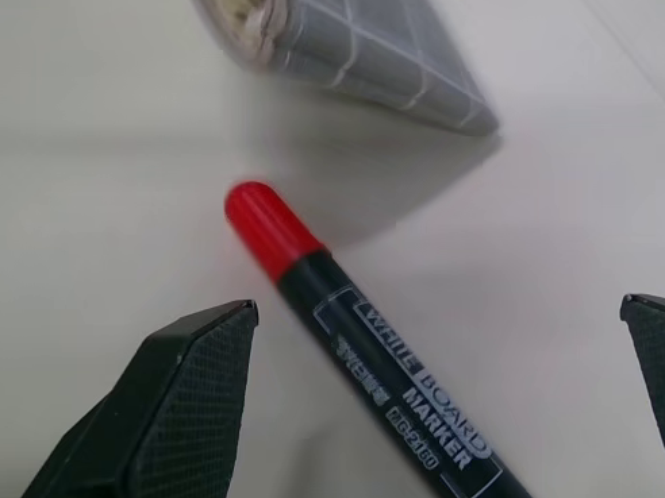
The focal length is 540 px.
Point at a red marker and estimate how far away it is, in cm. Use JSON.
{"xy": [381, 415], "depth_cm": 13.2}
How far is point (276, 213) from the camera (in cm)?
14.9
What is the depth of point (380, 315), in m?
0.144
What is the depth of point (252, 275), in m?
0.148
